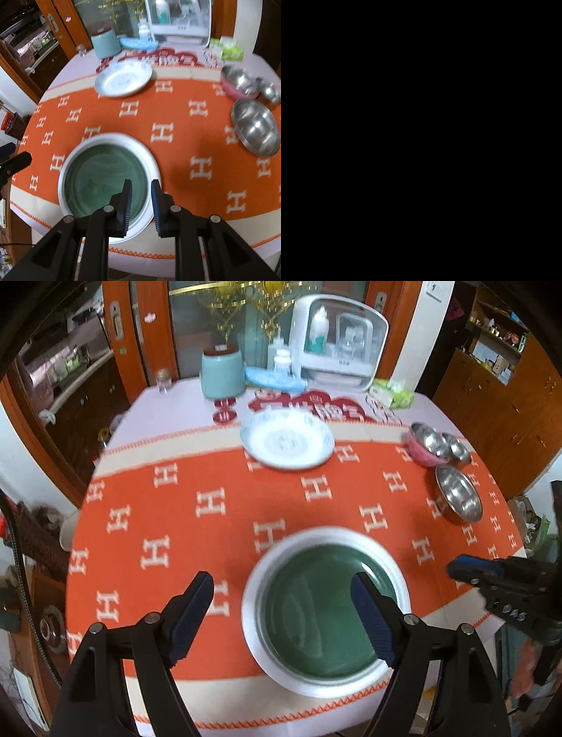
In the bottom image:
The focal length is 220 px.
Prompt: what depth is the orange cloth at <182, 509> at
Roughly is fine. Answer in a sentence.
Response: From where the picture was taken, the orange cloth at <182, 509> is about 315 mm away.

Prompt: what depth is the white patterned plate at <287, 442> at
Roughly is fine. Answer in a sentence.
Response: From where the picture was taken, the white patterned plate at <287, 442> is about 398 mm away.

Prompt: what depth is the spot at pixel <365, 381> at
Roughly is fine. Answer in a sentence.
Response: From where the picture was taken, the spot at pixel <365, 381> is about 540 mm away.

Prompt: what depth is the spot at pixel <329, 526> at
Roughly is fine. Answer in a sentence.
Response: From where the picture was taken, the spot at pixel <329, 526> is about 322 mm away.

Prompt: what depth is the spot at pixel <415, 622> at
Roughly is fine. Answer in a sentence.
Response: From where the picture was taken, the spot at pixel <415, 622> is about 67 mm away.

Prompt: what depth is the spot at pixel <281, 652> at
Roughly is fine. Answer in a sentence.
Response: From where the picture was taken, the spot at pixel <281, 652> is about 220 mm away.

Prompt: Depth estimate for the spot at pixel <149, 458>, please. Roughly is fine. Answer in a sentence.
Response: Seen from the camera, the spot at pixel <149, 458> lies at a depth of 366 mm.

